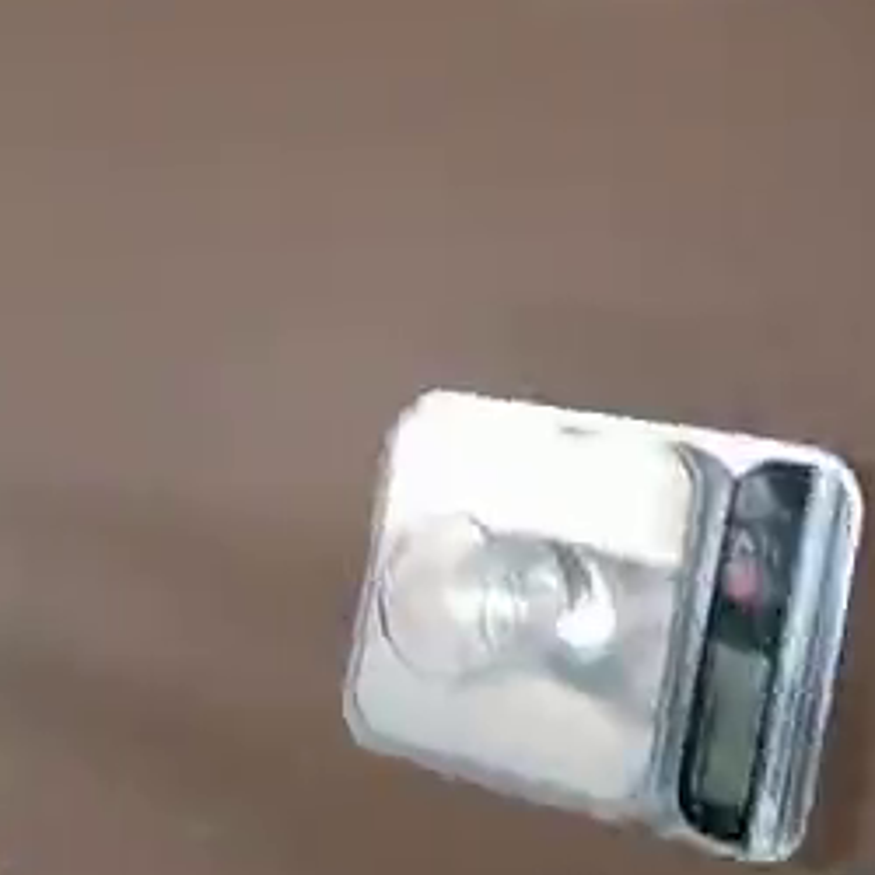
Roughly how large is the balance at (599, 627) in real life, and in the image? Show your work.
Real size ≈ 14.5 cm
Edge pixels: (570, 805), (634, 422)
Size in pixels = √((634 - 570)² + (805 - 422)²) = 388 px
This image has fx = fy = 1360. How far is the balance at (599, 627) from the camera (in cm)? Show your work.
Distance from the camera = focal length · real size / size in pixels = 1360 · 14.5 / 388 = 50.8 cm
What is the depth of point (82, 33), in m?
0.79
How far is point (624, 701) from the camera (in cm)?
49.5
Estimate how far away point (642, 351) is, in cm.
55.2
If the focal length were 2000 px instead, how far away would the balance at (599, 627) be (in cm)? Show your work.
Distance from the camera = focal length · real size / size in pixels = 2000 · 14.5 / 388 = 74.7 cm
